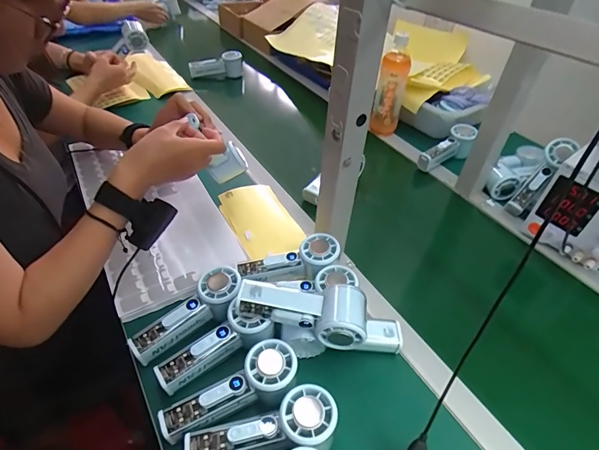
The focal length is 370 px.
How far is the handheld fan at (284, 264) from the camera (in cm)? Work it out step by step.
Endpoints: (242, 278), (336, 240)
Actual span ≈ 14.3 cm
Span in pixels = √((336 - 242)² + (278 - 240)²) = 101 px
Depth = focal length × actual span / span in pixels = 370 × 14.3 / 101 = 52.4 cm
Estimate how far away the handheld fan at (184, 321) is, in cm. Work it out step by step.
Endpoints: (138, 362), (239, 274)
Actual span ≈ 16.7 cm
Span in pixels = √((239 - 138)² + (362 - 274)²) = 134 px
Depth = focal length × actual span / span in pixels = 370 × 16.7 / 134 = 46.1 cm
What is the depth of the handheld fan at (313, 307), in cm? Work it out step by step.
Endpoints: (238, 307), (366, 315)
Actual span ≈ 14.9 cm
Span in pixels = √((366 - 238)² + (315 - 307)²) = 128 px
Depth = focal length × actual span / span in pixels = 370 × 14.9 / 128 = 43.1 cm
